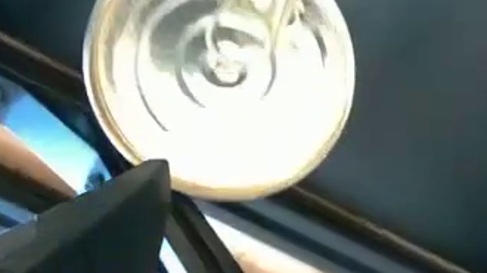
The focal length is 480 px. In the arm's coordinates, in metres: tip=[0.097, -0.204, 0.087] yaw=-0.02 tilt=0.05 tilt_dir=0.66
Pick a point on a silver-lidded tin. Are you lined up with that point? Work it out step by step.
Silver-lidded tin: at (220, 47)
Where the gripper would land: (318, 107)
Gap right in the image ≈ -0.030 m
Gap up in the image ≈ 0.019 m
Image right, in the arm's axes = (cos(yaw), sin(yaw)) = (cos(-0.02), sin(-0.02)) = (1.000, -0.020)
Image up, in the arm's axes = (-sin(yaw), cos(yaw)) = (0.020, 1.000)
Move = gap right × image right + gap up × image up = -0.030 × (1.000, -0.020) + 0.019 × (0.020, 1.000) = (-0.030, 0.020) m
Target = tip + move = (0.097, -0.204) + (-0.030, 0.020) = (0.067, -0.184) m
Distance to move = √((-0.030)² + 0.020²) = 0.036 m
Lined up (within 0.02 m)? 0.036 ≥ 0.02, so no
